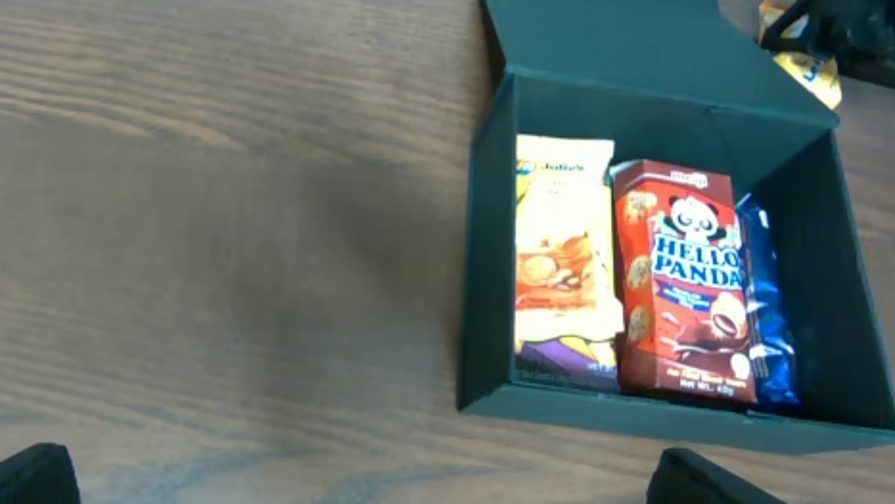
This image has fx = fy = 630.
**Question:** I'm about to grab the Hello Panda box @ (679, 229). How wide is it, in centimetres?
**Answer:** 6.7cm

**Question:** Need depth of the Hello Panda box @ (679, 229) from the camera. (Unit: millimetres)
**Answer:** 358mm

